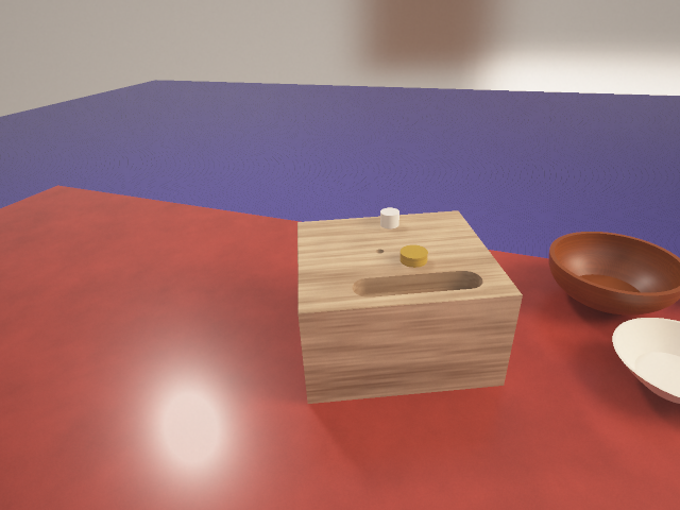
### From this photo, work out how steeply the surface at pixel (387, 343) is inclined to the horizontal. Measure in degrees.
90 degrees

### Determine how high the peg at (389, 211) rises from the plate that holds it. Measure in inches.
0.5 inches

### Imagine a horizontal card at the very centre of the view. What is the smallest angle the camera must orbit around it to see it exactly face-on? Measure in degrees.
60 degrees

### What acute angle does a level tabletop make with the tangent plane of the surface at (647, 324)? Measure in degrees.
49 degrees

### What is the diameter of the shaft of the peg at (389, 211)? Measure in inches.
0.6 inches

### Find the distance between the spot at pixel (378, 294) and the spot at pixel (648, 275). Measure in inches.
10.6 inches

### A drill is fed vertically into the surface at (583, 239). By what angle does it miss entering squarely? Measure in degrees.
82 degrees

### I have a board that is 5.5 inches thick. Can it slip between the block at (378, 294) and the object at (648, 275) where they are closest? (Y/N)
N

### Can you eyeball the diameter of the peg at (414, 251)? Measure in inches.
0.8 inches

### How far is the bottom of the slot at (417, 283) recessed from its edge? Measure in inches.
0.5 inches

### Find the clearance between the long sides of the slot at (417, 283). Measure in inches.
0.9 inches

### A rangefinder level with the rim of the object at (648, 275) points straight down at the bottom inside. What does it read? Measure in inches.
1.3 inches

